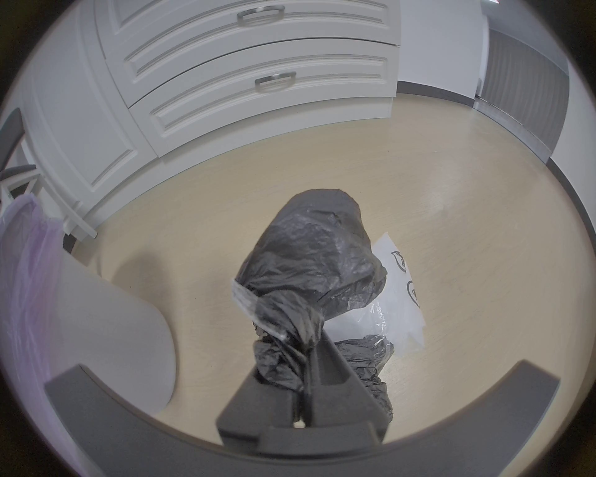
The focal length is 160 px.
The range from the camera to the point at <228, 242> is 24.6cm.
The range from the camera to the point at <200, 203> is 32.0cm.
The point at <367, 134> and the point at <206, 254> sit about 50.3cm from each other.
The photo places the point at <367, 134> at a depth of 39.3cm.
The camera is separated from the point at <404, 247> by 19.5cm.
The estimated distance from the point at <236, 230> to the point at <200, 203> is 14.5cm.
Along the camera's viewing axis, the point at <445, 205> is 22.2cm out.
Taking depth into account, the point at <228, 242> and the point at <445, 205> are 38.1cm apart.
